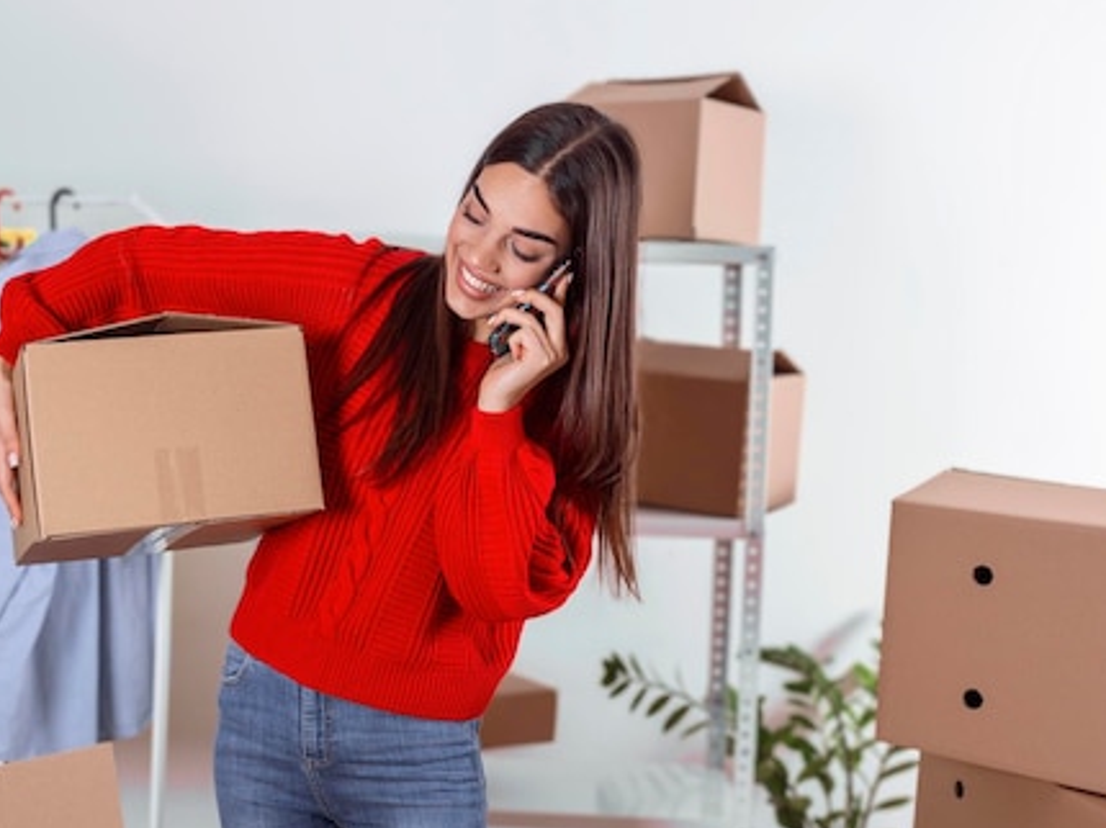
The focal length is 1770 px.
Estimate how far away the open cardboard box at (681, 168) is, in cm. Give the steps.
Opposite edges: (570, 99), (756, 99)
True span: about 26.1 cm
Span in the image = 756 - 570 = 186 px
Depth = focal length * true span / span in the image = 1770 * 26.1 / 186 = 248.4 cm
